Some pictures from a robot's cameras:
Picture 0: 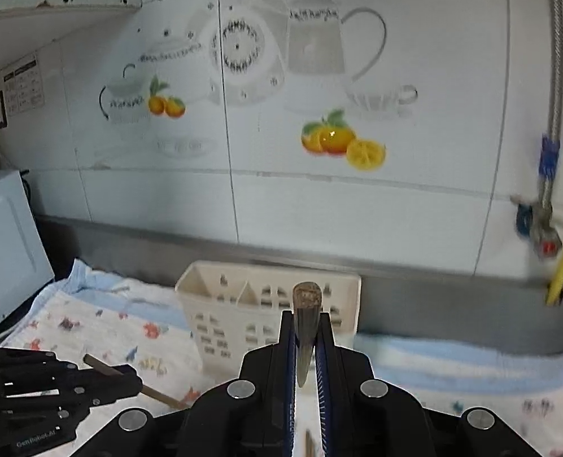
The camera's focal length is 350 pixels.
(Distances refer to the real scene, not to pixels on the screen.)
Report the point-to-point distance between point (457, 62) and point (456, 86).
Approx. 27 millimetres
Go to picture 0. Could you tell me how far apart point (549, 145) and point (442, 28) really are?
Approx. 165 millimetres
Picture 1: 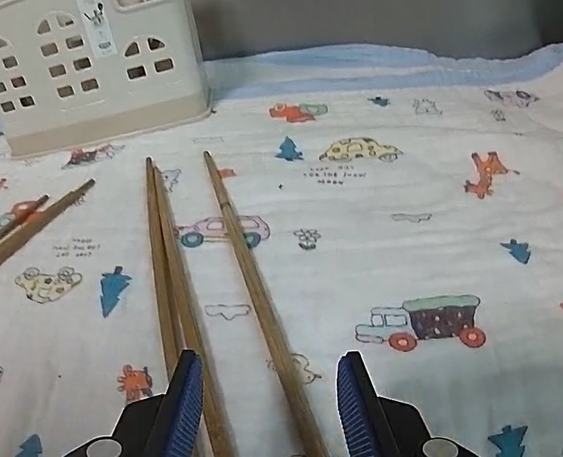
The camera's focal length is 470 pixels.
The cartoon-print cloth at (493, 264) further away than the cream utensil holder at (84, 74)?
No
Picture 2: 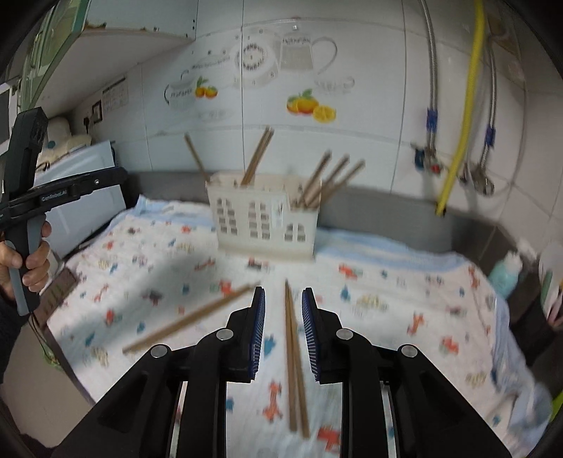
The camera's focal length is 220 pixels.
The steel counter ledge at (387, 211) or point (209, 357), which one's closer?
Point (209, 357)
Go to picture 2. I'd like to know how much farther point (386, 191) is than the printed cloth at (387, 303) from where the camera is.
Approx. 100 millimetres
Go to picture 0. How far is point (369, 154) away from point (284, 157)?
Approx. 104 millimetres
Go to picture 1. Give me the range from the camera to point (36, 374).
Approx. 198 millimetres
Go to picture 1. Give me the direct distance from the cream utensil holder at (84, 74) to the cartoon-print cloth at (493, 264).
Approx. 314 millimetres
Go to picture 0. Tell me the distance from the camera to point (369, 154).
Approx. 384 millimetres
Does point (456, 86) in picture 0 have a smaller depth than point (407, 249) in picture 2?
Yes
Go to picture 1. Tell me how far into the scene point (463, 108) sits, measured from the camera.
Approx. 334 millimetres
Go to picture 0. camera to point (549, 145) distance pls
Approx. 269 millimetres
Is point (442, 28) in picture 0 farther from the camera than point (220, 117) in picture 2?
No
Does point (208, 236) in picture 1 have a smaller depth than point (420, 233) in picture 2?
Yes
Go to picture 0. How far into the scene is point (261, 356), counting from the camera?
Approx. 97 millimetres
